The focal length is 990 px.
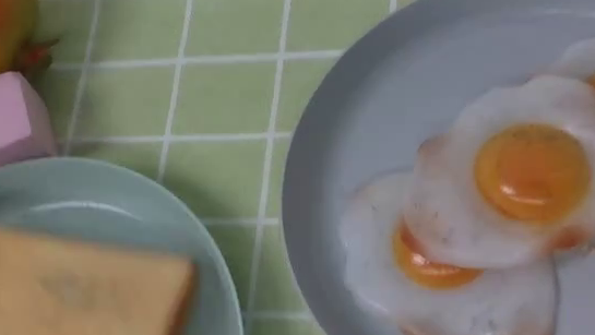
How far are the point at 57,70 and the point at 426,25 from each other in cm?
17.6

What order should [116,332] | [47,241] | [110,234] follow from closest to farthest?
[116,332]
[47,241]
[110,234]

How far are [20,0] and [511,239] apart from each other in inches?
9.27

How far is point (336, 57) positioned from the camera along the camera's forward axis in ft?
1.416

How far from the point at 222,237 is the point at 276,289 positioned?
34 millimetres

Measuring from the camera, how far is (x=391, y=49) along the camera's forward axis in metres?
0.414

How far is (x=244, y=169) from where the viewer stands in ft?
1.370

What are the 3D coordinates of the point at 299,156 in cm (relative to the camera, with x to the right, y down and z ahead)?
(0.1, -0.4, 39.4)

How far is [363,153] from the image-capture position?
40.3cm

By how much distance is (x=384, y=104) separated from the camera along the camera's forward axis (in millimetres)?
410

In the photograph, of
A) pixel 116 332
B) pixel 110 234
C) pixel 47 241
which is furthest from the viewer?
pixel 110 234

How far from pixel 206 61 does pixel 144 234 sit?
3.48 inches

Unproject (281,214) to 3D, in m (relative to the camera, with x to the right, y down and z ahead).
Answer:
(-0.006, 0.018, 0.381)

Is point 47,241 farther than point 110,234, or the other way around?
point 110,234

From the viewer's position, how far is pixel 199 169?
16.65 inches

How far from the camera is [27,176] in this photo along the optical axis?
419mm

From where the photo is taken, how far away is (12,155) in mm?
416

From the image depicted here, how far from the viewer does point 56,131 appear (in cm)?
45.0

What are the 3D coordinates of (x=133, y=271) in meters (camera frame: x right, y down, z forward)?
(-0.058, 0.037, 0.348)

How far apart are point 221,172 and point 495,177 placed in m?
0.117

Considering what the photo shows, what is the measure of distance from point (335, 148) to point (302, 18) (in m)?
0.074
